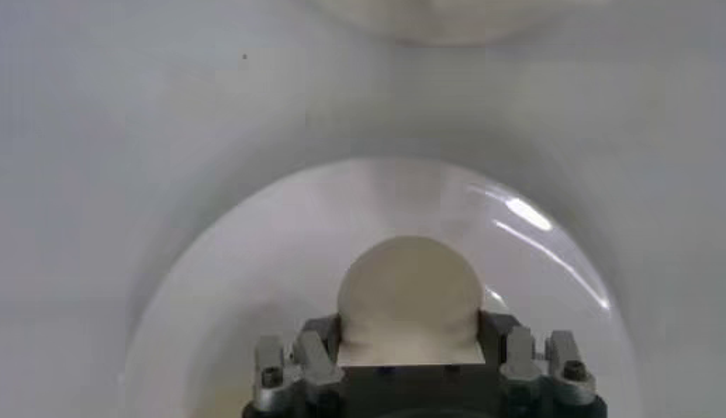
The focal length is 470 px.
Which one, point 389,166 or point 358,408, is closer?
point 358,408

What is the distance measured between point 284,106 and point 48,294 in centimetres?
18.7

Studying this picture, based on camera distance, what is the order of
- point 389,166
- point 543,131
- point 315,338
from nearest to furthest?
point 315,338
point 389,166
point 543,131

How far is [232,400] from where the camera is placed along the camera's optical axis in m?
0.27

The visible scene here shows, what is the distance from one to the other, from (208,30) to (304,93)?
0.250ft

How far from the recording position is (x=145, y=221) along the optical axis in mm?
305

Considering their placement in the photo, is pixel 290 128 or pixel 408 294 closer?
pixel 408 294

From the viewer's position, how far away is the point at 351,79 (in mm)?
321

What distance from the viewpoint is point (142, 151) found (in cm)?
31.0

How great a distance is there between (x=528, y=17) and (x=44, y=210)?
1.140ft

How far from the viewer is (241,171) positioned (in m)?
0.31

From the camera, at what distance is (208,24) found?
0.32 m

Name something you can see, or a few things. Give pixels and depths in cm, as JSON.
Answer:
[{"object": "plate", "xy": [214, 296], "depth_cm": 28.5}, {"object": "bun", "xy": [410, 289], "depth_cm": 21.9}]

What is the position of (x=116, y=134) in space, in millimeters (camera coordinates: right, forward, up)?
(-158, 311, 48)

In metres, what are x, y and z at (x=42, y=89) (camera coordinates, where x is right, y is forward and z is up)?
(-0.204, 0.313, 0.076)

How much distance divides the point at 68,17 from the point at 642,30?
1.310 feet

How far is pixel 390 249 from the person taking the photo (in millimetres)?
226

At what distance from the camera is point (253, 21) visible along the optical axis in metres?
0.32
